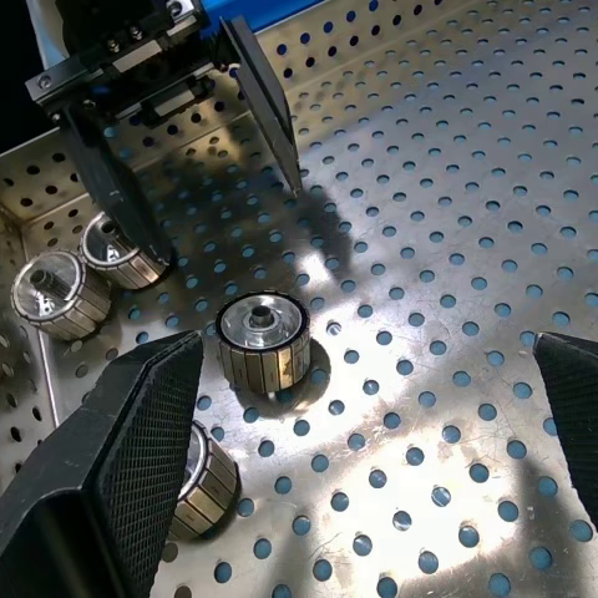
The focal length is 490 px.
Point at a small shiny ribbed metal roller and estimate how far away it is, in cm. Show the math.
Location: (107, 249)
Edges: (85, 229), (150, 284)
Size in the image = √((150 - 85)² + (284 - 229)²) = 85 px
True size ≈ 3.6 cm
Distance from the camera = focal length · true size / size in the image = 490 · 3.6 / 85 = 20.8 cm
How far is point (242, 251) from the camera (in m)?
0.228
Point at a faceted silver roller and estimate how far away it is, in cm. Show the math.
Location: (60, 295)
Edges: (25, 267), (96, 325)
Size in the image = √((96 - 25)² + (325 - 267)²) = 92 px
True size ≈ 4.0 cm
Distance from the camera = focal length · true size / size in the image = 490 · 4.0 / 92 = 21.3 cm
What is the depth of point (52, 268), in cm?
21.2
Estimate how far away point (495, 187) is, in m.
0.216
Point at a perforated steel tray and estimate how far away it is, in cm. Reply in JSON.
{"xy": [508, 156], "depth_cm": 22.5}
